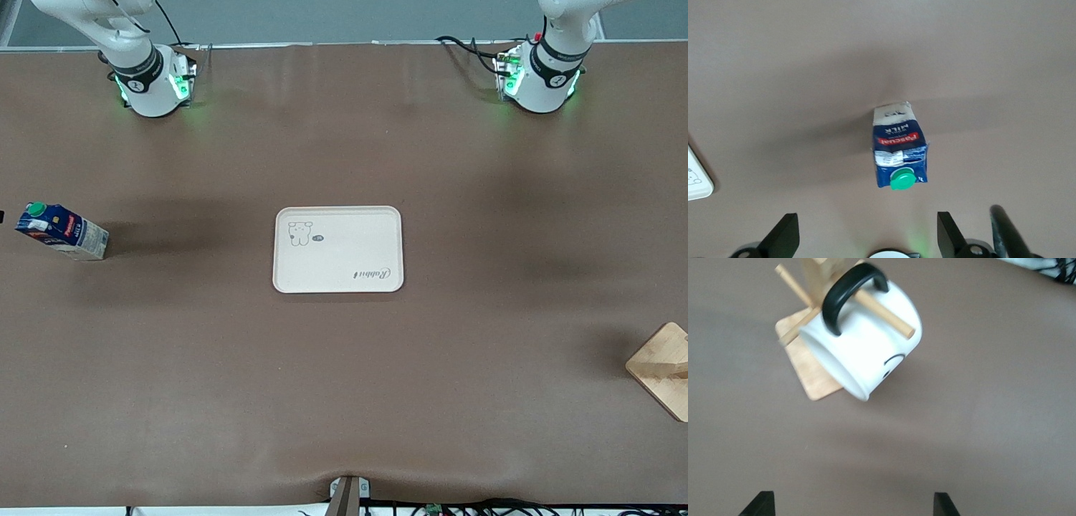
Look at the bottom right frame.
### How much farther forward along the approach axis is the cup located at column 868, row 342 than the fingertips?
7.6 cm.

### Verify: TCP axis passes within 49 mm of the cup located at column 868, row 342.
Nope.

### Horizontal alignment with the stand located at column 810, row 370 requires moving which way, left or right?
Left.

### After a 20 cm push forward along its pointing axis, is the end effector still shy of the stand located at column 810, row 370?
Yep.

